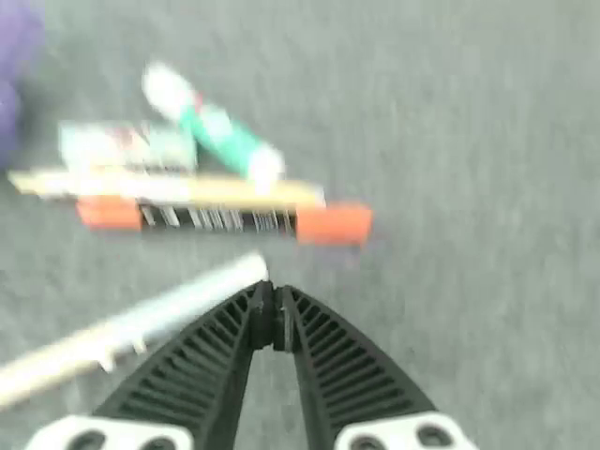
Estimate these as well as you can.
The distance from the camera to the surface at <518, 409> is 20 cm.
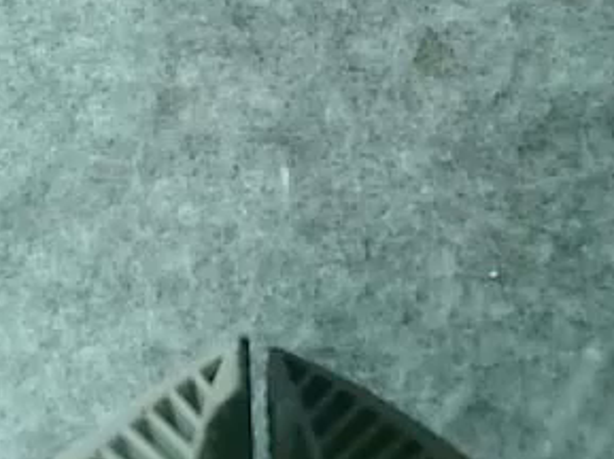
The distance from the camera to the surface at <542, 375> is 15 cm.
